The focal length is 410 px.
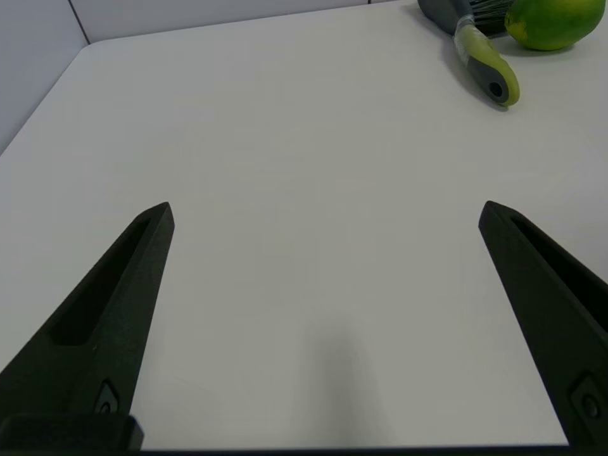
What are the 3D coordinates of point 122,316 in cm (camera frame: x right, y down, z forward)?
(-3.6, 1.8, 8.1)

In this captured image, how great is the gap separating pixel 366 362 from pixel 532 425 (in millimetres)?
77

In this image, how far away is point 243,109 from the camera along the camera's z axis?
15.96 inches

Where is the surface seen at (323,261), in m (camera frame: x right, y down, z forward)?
(0.012, 0.021, 0.255)

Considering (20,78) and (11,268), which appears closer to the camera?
(11,268)

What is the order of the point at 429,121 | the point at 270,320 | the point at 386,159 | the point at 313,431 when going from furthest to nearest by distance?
the point at 429,121, the point at 386,159, the point at 270,320, the point at 313,431

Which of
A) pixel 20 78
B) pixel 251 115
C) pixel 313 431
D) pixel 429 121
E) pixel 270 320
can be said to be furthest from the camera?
pixel 20 78

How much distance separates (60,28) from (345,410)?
1.886ft

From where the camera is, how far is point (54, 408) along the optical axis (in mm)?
61

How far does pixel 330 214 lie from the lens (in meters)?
0.28

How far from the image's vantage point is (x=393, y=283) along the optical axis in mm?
239

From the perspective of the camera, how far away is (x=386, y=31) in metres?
0.51

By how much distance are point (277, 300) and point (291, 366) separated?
42 millimetres

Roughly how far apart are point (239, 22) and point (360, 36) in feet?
0.62

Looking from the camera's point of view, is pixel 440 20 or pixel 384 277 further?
pixel 440 20

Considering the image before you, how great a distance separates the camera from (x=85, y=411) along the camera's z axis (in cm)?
6.5

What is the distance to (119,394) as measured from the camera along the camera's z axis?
0.256ft

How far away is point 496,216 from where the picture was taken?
0.362 ft

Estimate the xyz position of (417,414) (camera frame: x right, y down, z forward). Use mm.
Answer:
(52, 86, 186)

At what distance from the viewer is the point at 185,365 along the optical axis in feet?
0.70

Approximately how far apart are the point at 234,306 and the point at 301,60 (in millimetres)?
338

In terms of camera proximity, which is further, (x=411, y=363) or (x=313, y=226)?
(x=313, y=226)

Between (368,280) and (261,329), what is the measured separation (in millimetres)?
68
